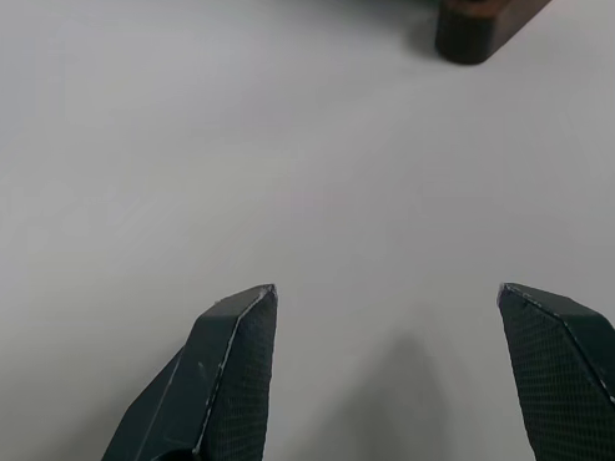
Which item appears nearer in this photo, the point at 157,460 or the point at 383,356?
the point at 157,460

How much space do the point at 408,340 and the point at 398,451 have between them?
2.6 centimetres

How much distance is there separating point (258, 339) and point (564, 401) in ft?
0.17

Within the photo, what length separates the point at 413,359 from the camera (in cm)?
11.4

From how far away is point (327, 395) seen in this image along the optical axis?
11.1cm

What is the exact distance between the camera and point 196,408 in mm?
63

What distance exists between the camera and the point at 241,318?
8.0 centimetres

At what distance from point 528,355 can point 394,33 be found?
16.2cm

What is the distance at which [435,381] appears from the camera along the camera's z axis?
110 millimetres

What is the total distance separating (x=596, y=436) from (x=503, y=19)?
17.0 centimetres

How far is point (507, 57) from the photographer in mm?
196

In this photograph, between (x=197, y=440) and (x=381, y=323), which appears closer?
(x=197, y=440)

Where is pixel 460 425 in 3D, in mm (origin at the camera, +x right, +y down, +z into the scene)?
(33, 43, 103)

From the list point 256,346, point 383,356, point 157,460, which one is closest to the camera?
point 157,460

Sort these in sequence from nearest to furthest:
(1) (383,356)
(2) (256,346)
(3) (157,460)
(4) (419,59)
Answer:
(3) (157,460) < (2) (256,346) < (1) (383,356) < (4) (419,59)

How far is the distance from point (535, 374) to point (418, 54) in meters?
0.15

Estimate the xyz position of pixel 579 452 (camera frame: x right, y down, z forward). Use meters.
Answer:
(0.039, 0.032, 0.066)

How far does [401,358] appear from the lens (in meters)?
0.12

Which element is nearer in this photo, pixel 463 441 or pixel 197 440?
pixel 197 440

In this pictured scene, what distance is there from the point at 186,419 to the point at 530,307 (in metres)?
0.06

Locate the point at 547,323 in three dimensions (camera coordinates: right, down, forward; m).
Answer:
(0.039, 0.015, 0.077)

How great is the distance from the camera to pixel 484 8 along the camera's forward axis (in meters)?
0.18

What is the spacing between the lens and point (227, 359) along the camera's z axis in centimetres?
7.0
